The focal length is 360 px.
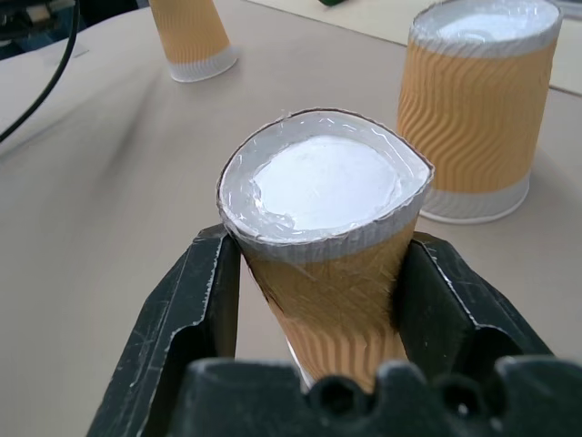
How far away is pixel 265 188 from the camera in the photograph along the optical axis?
0.303 ft

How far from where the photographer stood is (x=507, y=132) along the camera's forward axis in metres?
0.15

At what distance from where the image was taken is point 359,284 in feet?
0.25

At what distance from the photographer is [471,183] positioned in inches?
6.75

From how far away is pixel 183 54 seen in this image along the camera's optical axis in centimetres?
34.6

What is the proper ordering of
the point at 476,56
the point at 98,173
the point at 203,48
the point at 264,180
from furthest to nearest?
the point at 203,48 → the point at 98,173 → the point at 476,56 → the point at 264,180

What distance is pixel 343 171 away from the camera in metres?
0.09

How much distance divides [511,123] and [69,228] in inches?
10.27

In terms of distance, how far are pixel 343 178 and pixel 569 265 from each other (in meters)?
0.13

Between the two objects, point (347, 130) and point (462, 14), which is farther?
point (462, 14)

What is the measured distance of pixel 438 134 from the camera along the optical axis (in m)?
0.16

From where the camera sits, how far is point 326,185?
88 millimetres

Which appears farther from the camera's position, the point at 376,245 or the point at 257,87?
the point at 257,87

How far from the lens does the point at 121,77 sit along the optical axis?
424mm

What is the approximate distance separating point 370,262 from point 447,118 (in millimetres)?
109

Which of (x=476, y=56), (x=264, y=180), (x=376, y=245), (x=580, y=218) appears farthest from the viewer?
(x=580, y=218)

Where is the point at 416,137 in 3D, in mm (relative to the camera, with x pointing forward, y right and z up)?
(171, 62, 38)

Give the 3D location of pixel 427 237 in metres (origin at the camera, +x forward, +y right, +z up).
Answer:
(0.084, 0.033, -0.005)

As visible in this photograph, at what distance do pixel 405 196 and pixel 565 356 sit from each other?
0.11 m

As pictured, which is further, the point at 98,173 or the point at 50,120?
the point at 50,120

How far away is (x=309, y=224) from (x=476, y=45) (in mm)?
111

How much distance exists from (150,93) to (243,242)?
0.35m

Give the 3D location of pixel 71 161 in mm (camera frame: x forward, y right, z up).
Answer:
(303, -183, 47)
